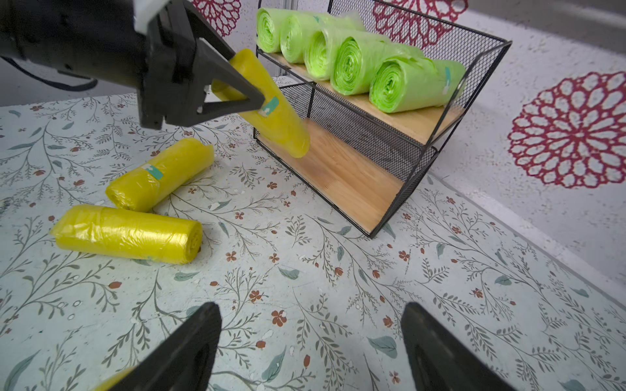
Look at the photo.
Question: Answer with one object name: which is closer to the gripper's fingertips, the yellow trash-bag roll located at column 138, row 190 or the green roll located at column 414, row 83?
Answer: the green roll

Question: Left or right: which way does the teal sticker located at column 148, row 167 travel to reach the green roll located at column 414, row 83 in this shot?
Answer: right

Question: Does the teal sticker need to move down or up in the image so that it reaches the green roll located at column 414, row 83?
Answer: up

